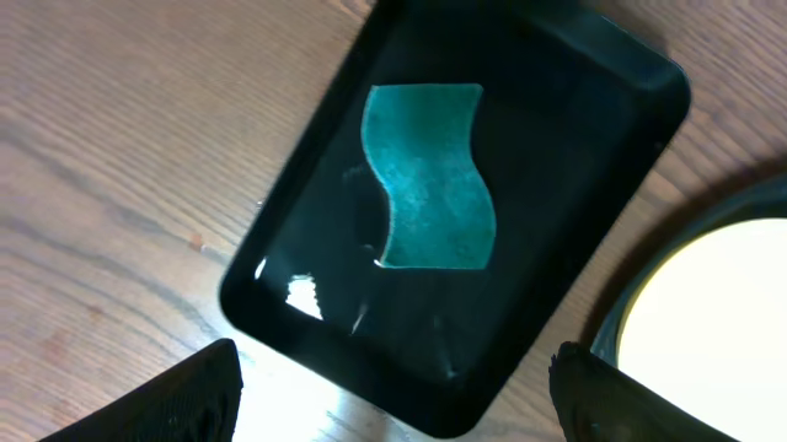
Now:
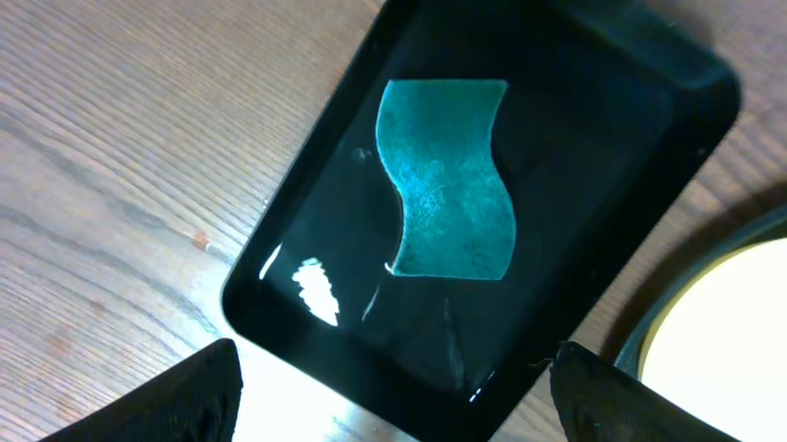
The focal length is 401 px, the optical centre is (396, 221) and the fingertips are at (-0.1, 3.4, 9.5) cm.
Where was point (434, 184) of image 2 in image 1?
[418, 181]
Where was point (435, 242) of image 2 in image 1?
[421, 235]
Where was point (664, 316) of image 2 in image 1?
[635, 299]
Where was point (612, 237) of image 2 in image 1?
[584, 227]
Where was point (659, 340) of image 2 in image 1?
[632, 323]
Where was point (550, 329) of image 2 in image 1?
[530, 316]
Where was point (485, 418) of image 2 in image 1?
[470, 405]
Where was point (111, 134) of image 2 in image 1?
[109, 142]
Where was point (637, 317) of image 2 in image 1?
[610, 302]
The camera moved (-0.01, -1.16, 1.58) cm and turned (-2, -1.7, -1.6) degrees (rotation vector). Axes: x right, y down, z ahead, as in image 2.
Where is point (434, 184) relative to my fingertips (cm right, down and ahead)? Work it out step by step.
Match in image 1: (418, 181)
Lens distortion: small
Corrected for the turn = (418, 181) rotated by (2, 1.7, 1.6) degrees = (431, 168)
Disparity in y = 168 − 184 = -16 px
Pixels from centre = 168 − 221 = -53 px
Depth = (focal length × move down − pixels from centre × move ahead) / disparity = (401 × (-1.16) − (-53) × 1.58) / (-16) = (-465.16 − (-83.74)) / (-16) = -381.42 / (-16) = 23.8 cm
Right of the camera = (x − centre x) × depth / focal length = (434 − 396) × 23.8 / 401 = 2.3 cm
Down from the camera = (y − centre y) × depth / focal length = (184 − 221) × 23.8 / 401 = -2.2 cm
From the fingertips = (right, down, depth) − fingertips = (2.3, -2.2, 23.8) − (-0.1, 3.4, 9.5) = (2.4, -5.6, 14.3) cm
If I closed now, would that point be between the fingertips? no
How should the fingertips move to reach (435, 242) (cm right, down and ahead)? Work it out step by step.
Match in image 1: (421, 235)
Lens distortion: small
Corrected for the turn = (421, 235) rotated by (2, 1.7, 1.6) degrees = (433, 222)
Disparity in y = 222 − 242 = -20 px
Pixels from centre = 222 − 221 = 1 px
Depth = (focal length × move down − pixels from centre × move ahead) / disparity = (401 × (-1.16) − 1 × 1.58) / (-20) = (-465.16 − 1.58) / (-20) = -466.74 / (-20) = 23.3 cm
Right of the camera = (x − centre x) × depth / focal length = (435 − 396) × 23.3 / 401 = 2.3 cm
Down from the camera = (y − centre y) × depth / focal length = (242 − 221) × 23.3 / 401 = 1.2 cm
From the fingertips = (right, down, depth) − fingertips = (2.3, 1.2, 23.3) − (-0.1, 3.4, 9.5) = (2.4, -2.2, 13.8) cm
If I closed now, would that point be between the fingertips? no
